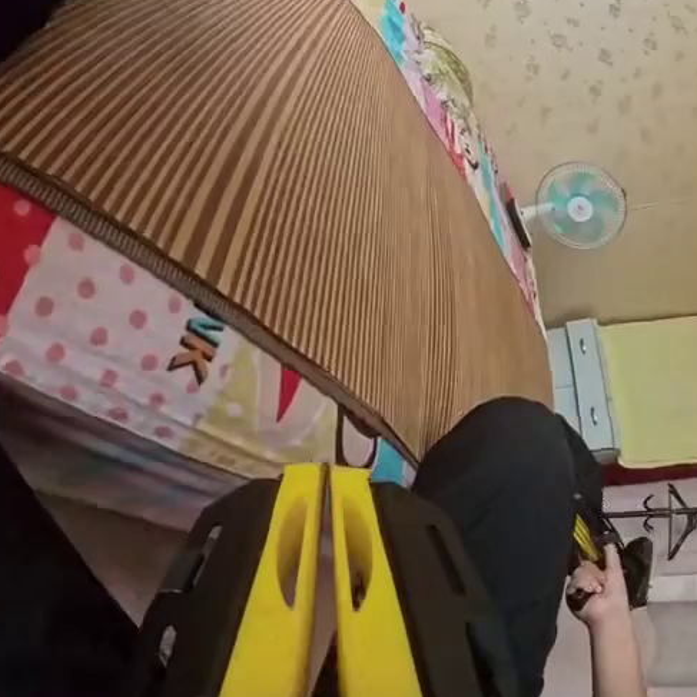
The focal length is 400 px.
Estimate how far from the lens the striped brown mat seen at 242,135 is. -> Roughly 29.5 centimeters
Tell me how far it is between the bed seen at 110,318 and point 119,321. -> Roughly 0.5 centimeters
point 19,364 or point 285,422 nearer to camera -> Point 19,364
